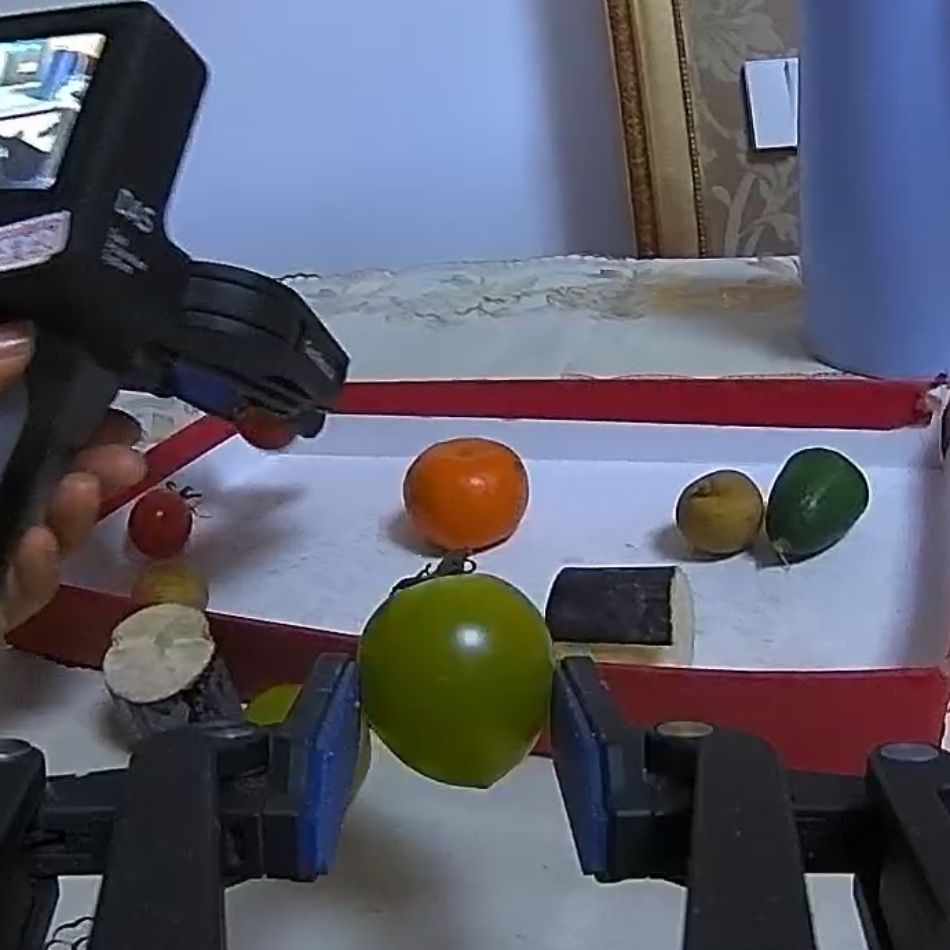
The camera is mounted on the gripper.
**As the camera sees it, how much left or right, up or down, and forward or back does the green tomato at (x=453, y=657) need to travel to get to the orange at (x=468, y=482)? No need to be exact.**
5 mm right, 14 mm up, 222 mm forward

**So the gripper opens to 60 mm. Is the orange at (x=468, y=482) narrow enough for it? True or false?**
true

